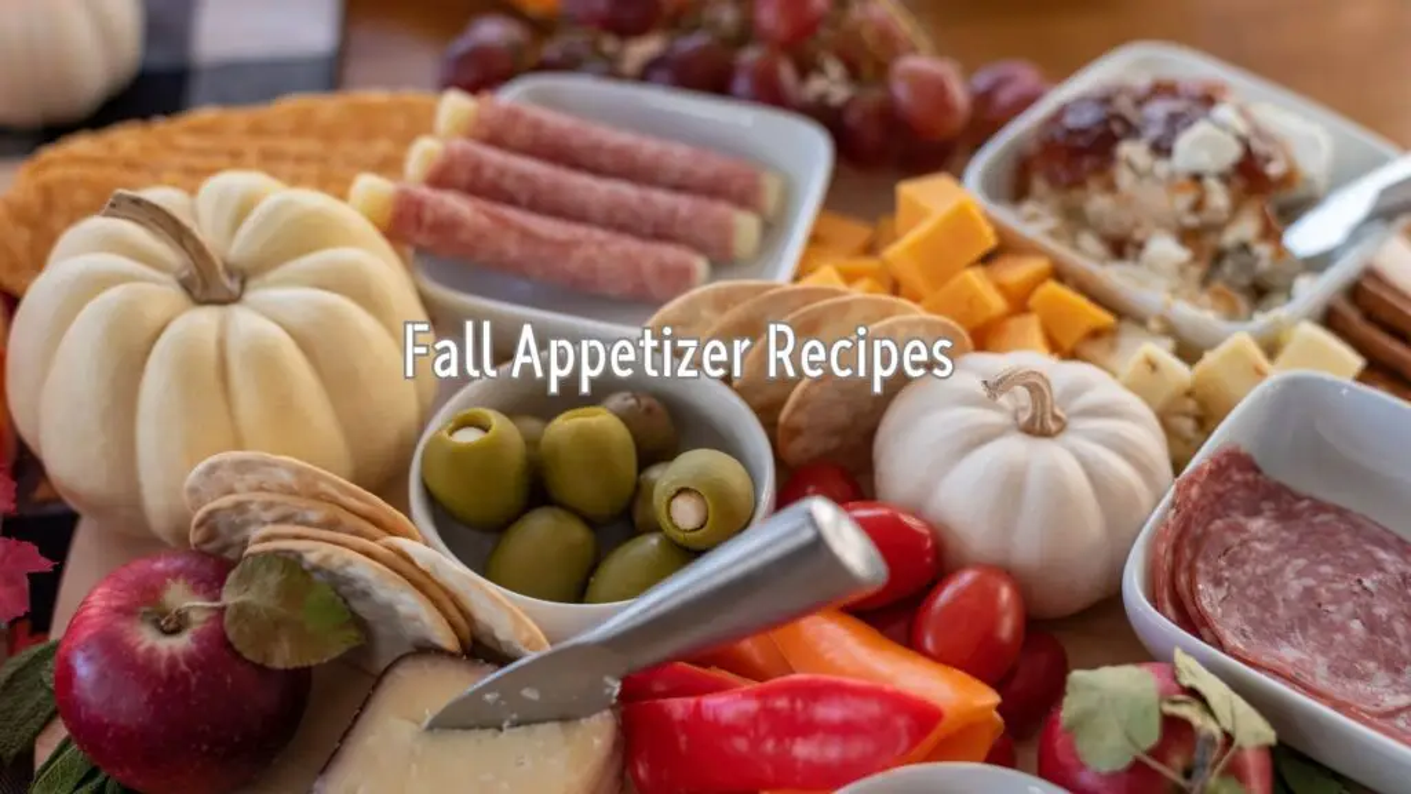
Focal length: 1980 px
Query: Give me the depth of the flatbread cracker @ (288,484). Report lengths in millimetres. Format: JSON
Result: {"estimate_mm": 511}
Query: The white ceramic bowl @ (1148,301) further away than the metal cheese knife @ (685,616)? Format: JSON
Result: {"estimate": true}
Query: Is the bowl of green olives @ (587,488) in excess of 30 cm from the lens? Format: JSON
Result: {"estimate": true}
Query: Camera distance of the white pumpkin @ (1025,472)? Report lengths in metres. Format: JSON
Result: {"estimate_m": 0.553}
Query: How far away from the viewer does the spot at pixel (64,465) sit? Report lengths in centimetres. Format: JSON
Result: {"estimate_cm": 55.7}
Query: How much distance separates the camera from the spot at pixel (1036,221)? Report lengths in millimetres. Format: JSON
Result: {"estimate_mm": 670}
